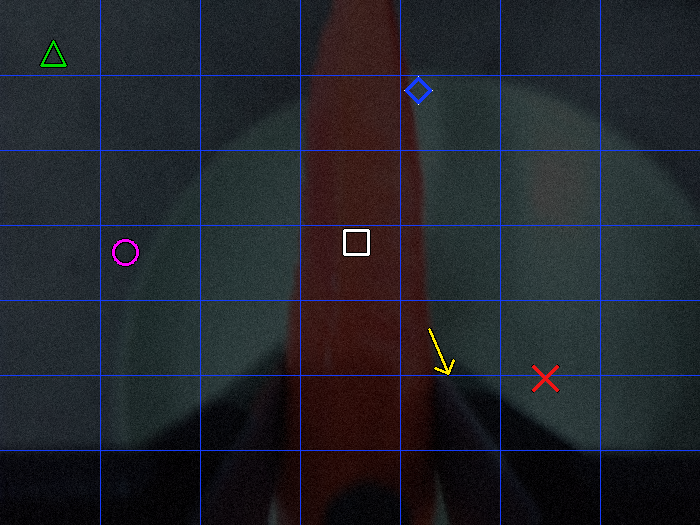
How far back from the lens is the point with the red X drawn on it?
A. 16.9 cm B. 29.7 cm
A.
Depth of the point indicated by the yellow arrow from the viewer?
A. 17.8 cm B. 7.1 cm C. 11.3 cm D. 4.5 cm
C.
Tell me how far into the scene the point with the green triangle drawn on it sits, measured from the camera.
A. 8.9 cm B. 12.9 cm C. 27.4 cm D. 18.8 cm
C.
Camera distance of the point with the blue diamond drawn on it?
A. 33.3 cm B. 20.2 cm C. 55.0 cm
B.
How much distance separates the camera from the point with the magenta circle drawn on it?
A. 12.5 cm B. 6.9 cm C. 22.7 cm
C.
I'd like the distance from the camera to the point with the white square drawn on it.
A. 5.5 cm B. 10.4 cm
B.
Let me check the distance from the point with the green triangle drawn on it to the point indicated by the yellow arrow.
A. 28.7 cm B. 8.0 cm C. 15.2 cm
A.
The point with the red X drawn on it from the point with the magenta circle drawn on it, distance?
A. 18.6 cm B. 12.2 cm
A.
